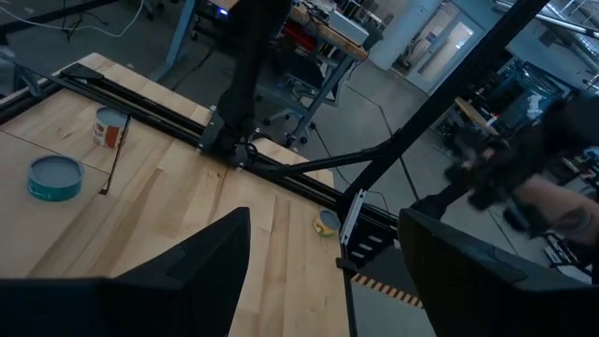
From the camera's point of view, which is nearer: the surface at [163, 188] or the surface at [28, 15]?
surface at [163, 188]
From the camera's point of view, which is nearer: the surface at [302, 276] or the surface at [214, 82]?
surface at [302, 276]
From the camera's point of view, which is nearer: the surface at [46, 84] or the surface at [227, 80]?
surface at [46, 84]
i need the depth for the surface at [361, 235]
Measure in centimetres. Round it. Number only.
93
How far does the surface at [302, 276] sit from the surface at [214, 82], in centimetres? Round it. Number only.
256
